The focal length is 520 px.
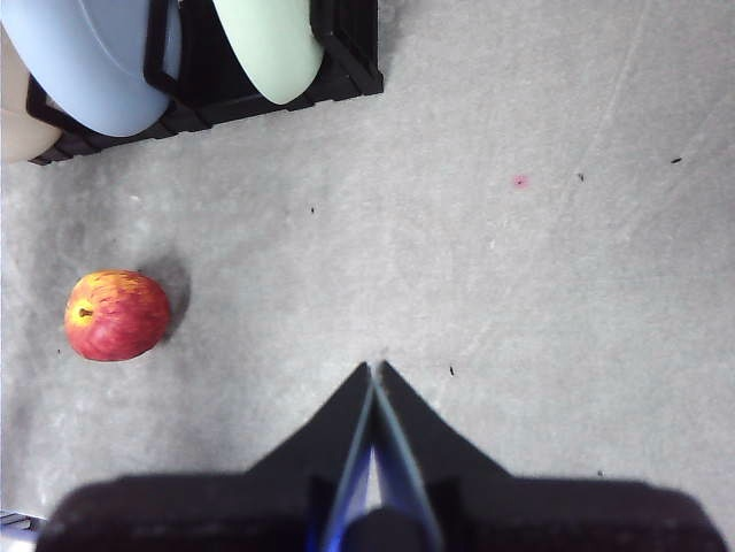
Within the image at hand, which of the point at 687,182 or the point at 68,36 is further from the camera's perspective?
the point at 68,36

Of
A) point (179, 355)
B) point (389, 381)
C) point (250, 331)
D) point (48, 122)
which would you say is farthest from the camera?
point (48, 122)

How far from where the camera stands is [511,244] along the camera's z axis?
1.111ft

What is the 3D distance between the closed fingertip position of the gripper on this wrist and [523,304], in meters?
0.218

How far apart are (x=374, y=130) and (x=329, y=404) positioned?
317 mm

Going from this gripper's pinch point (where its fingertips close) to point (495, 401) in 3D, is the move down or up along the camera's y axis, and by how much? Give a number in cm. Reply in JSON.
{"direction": "down", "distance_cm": 5.5}

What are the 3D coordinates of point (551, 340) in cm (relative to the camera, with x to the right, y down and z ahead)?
(10.8, 4.1, 32.1)

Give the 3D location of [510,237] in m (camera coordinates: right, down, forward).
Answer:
(0.088, -0.024, 0.339)

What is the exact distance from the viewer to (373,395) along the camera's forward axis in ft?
0.360

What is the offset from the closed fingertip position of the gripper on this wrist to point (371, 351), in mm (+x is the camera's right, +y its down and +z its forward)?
(-4, 29, 236)

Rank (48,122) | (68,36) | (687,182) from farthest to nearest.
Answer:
1. (48,122)
2. (68,36)
3. (687,182)

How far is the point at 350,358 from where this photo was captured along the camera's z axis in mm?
376

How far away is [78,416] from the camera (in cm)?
48.1

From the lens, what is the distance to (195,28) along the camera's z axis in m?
0.452

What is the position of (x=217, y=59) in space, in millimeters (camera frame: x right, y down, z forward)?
(-140, -190, 459)

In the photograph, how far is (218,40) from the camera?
46.1cm

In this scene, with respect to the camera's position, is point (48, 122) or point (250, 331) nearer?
point (250, 331)

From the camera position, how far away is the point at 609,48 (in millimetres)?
330

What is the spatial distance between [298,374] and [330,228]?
0.114 m

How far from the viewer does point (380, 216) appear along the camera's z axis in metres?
0.379

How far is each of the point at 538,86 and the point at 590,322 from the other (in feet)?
0.520

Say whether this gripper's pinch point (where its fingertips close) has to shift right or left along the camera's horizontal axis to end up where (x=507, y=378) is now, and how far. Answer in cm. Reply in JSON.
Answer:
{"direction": "right", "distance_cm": 8.3}

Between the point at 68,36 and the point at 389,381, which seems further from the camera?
the point at 68,36

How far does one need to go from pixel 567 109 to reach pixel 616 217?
0.078 m

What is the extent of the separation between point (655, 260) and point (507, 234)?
0.087m

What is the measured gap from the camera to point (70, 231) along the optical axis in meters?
0.520

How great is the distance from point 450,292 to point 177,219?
26.2 cm
